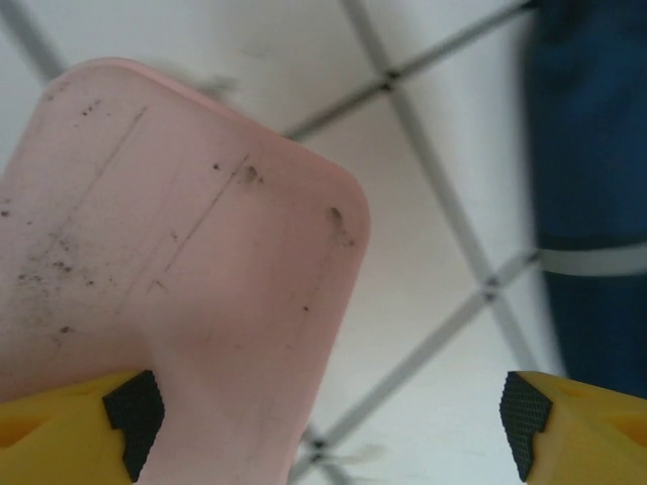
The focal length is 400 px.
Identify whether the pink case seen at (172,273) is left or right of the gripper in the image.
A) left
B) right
A
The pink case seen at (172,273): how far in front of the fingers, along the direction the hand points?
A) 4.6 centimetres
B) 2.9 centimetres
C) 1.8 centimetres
B
